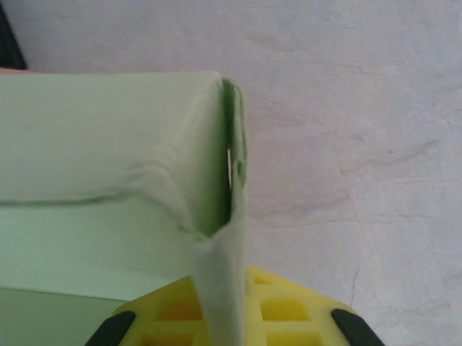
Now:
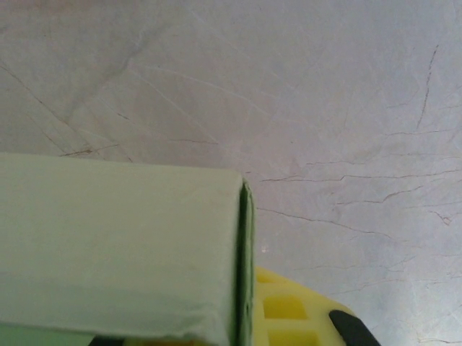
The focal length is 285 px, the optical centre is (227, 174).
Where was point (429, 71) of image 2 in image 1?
[353, 283]
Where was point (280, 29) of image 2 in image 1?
[258, 249]
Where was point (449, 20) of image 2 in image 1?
[365, 256]
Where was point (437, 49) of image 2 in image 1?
[358, 271]
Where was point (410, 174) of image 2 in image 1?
out of view
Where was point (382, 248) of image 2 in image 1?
out of view
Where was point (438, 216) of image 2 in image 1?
out of view
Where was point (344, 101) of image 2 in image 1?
hidden
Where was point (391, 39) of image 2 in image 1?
[327, 261]
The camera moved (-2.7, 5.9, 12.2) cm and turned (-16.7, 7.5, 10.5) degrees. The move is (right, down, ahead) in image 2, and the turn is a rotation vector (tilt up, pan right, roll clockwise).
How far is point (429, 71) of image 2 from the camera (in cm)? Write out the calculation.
Same point in image 1: (353, 283)
Lens distortion: small
With the camera's turn undone = (353, 283) rotated by (16.7, -7.5, -10.5) degrees = (314, 174)
Shift in x = 314 - 429 = -115 px
Pixels from centre = 314 - 227 = 87 px
Depth = (focal length × move right - pixels from centre × move ahead) / shift = (285 × (-2.7) - 87 × 12.2) / (-115) = (-769.5 - 1061.4) / (-115) = -1830.9 / (-115) = 15.9 cm
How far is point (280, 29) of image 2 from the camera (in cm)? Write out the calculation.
Same point in image 1: (258, 249)
Lens distortion: small
With the camera's turn undone = (258, 249) rotated by (16.7, -7.5, -10.5) degrees = (225, 161)
Shift in y = 161 - 29 = 132 px
Pixels from centre = 161 - 174 = -13 px
Depth = (focal length × move down - pixels from centre × move ahead) / shift = (285 × 5.9 - (-13) × 12.2) / 132 = (1681.5 - (-158.6)) / 132 = 1840.1 / 132 = 13.9 cm
